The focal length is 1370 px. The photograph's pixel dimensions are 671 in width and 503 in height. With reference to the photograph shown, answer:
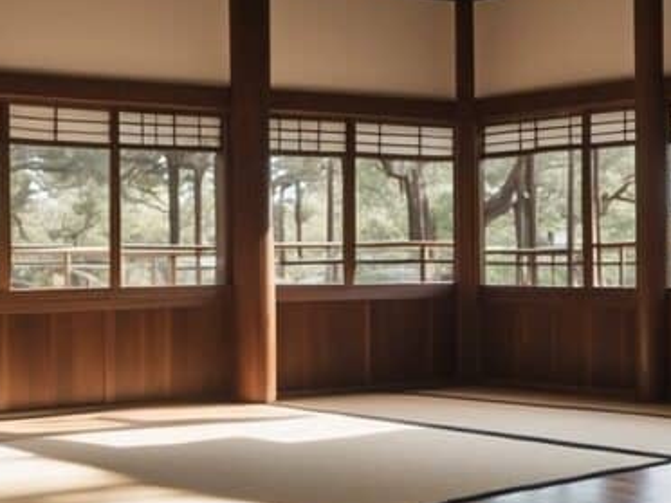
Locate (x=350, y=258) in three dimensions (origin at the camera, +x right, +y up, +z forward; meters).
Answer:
(0.10, -0.05, 8.99)

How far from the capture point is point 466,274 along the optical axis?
30.4 feet

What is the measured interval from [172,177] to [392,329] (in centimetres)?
180

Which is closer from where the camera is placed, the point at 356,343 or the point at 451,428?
the point at 451,428

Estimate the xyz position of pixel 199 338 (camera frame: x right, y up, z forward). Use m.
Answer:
(-0.83, -0.53, 8.34)

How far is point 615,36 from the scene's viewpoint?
849 cm

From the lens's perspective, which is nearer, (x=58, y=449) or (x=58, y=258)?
(x=58, y=449)

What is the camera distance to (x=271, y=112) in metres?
8.61

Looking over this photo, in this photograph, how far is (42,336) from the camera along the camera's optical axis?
776cm

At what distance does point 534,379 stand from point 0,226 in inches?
142

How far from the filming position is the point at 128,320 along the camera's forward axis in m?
8.10

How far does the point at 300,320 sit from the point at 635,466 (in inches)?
140

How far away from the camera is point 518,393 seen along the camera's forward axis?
8.71 meters

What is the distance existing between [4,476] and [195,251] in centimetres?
315

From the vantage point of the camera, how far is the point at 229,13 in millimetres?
8328

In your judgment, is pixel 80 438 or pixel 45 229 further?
pixel 45 229

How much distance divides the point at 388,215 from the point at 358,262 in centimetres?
54

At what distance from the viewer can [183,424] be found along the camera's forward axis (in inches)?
284

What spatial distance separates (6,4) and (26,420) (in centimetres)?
226

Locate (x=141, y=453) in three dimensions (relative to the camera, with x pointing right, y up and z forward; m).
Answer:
(-0.87, -0.91, 6.13)

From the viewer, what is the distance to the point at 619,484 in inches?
204
